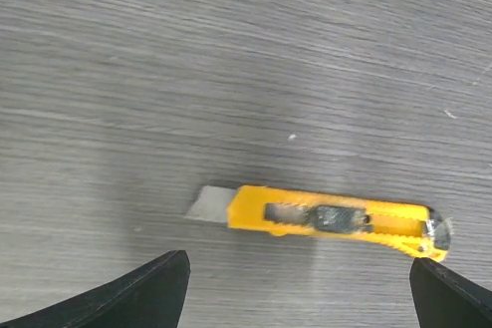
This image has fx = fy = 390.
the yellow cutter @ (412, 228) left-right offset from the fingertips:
6 cm right.
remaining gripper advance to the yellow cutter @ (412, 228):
6 cm.
